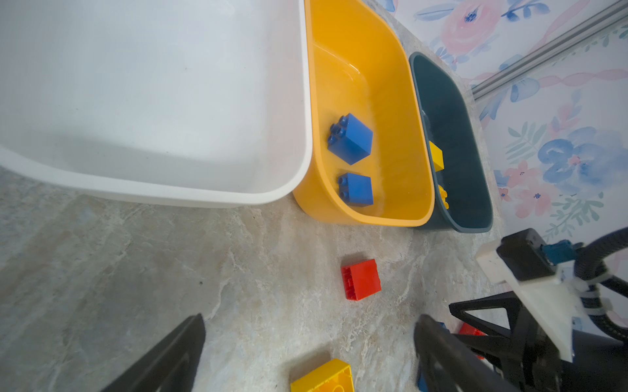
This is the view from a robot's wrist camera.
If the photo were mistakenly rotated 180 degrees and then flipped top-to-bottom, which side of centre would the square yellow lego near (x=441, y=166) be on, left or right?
left
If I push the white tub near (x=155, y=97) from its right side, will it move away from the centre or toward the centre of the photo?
away from the centre
